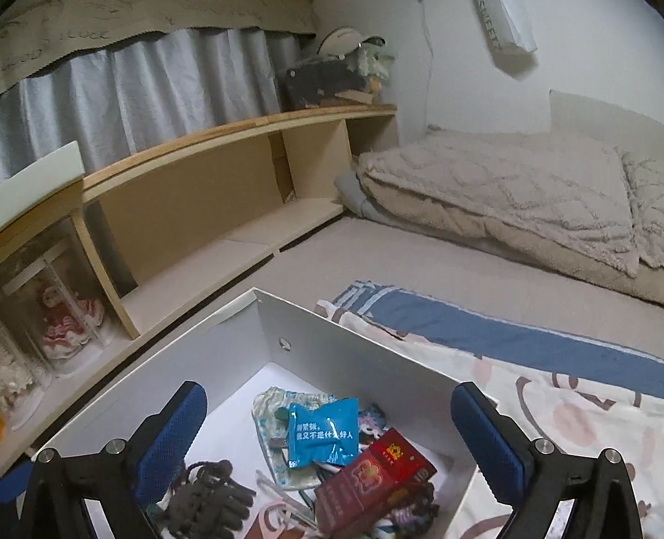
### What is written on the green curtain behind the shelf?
The curtain is silvery grey, with no visible writing.

### Say the depth of the red carton @ (x=373, y=483). (Unit: mm) Digits only.
163

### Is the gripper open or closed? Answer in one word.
Open

### camera to point (x=550, y=193) distance pls
(Unit: mm) Digits only.
490

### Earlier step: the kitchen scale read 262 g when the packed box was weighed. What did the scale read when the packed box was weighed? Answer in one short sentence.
The scale read 262 g.

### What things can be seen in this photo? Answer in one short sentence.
There is a white box holding a blue packet, a red box and other small items, with a wooden shelf, a curtain and a bed with folded bedding behind it.

### For this image, determine the depth of the patterned pouch @ (x=271, y=403). (Unit: mm) Digits only.
278

